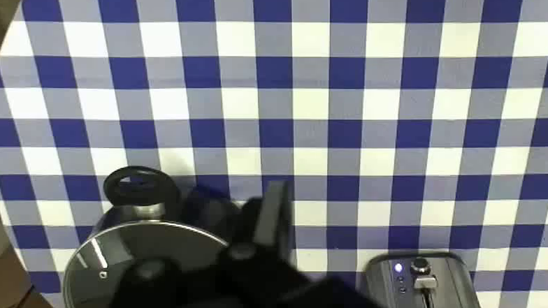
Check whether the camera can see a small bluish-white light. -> yes
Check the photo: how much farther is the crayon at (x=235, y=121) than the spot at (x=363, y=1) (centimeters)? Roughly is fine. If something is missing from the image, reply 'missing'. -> missing
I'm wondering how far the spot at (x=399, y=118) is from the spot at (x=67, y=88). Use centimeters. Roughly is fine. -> 41
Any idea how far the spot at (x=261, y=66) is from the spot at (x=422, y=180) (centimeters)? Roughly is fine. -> 26
